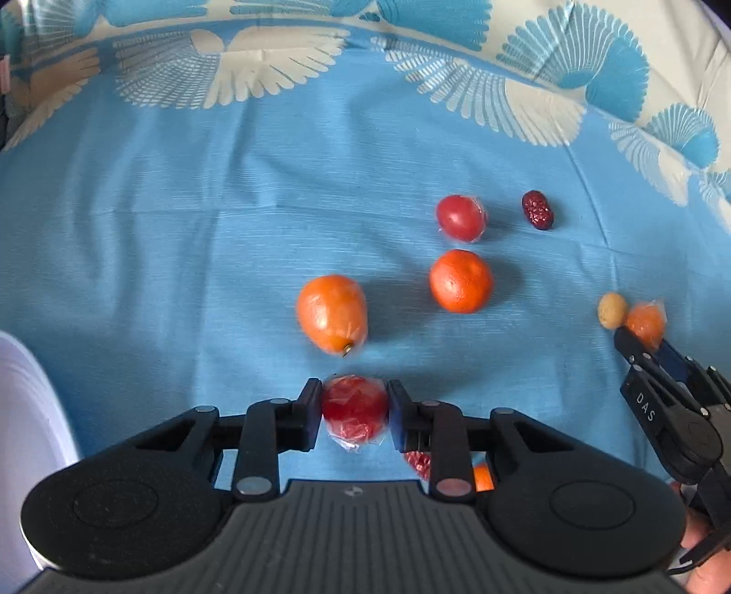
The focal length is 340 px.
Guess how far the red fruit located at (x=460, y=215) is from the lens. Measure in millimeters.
The camera is 197mm from the red fruit located at (x=460, y=215).
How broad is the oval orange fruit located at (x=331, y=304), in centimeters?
The oval orange fruit located at (x=331, y=304): about 3.5cm.
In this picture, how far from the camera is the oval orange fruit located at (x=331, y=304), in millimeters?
162mm from the camera.
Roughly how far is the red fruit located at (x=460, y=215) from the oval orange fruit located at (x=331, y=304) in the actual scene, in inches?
Roughly 3.9in in a straight line.
